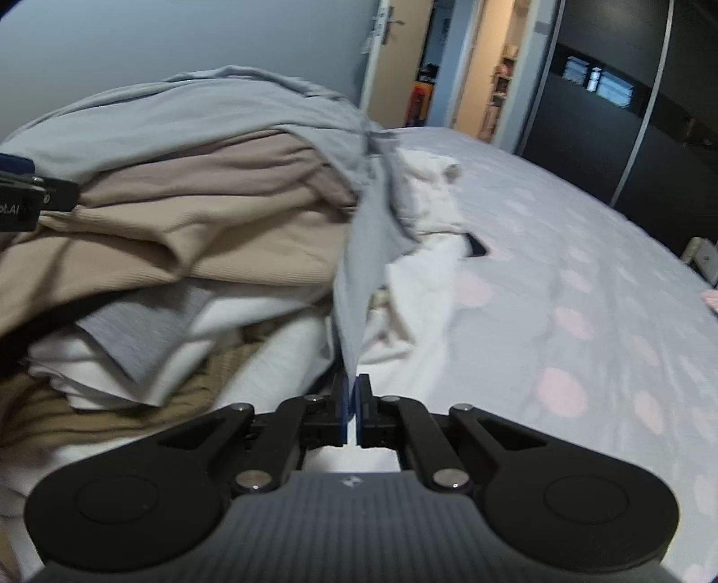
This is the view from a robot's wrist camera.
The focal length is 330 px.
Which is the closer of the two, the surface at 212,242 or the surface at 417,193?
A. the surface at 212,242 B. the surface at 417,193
A
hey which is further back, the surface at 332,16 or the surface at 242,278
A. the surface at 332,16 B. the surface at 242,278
A
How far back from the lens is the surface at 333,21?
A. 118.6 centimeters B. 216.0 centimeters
A
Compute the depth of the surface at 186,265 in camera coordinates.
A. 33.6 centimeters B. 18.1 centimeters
B
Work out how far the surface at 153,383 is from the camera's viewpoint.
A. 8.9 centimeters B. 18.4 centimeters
B
